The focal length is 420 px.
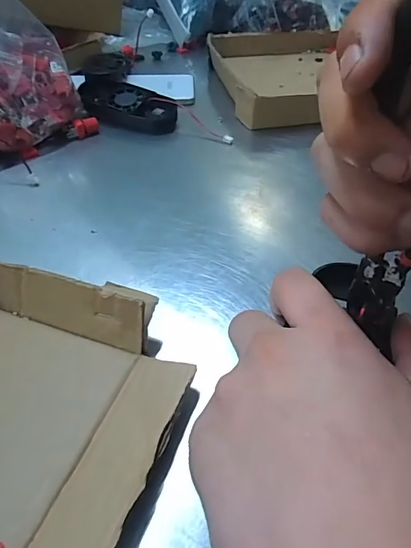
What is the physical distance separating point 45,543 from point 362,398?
0.432 ft

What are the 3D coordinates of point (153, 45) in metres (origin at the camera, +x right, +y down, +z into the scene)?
(-0.077, -0.343, 0.599)

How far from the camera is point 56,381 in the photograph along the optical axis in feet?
0.72

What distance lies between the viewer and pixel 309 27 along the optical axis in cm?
57.5

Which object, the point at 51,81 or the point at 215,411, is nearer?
the point at 215,411

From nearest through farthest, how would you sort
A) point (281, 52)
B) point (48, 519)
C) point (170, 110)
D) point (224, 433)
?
point (224, 433) → point (48, 519) → point (170, 110) → point (281, 52)

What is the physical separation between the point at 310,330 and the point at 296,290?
0.03m

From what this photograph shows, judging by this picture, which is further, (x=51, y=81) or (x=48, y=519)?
(x=51, y=81)

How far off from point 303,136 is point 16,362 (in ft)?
1.06

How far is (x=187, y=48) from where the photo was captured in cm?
60.4

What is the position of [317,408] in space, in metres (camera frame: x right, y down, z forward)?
(0.036, 0.042, 0.136)

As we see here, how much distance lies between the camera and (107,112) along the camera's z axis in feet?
1.38

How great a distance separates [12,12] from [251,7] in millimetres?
376

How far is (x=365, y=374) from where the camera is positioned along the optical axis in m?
0.14

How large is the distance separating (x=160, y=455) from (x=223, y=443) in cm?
5.4

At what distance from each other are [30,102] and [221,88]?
22.0 cm

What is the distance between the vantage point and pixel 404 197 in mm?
138

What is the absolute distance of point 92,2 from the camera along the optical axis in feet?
1.97

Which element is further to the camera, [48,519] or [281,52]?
[281,52]

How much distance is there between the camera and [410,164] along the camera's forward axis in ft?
0.41

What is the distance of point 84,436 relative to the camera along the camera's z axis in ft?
0.66

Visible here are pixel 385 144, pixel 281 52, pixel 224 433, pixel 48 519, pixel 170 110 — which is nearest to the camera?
pixel 385 144

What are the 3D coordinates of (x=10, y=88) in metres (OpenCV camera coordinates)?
(-0.178, -0.171, 0.376)
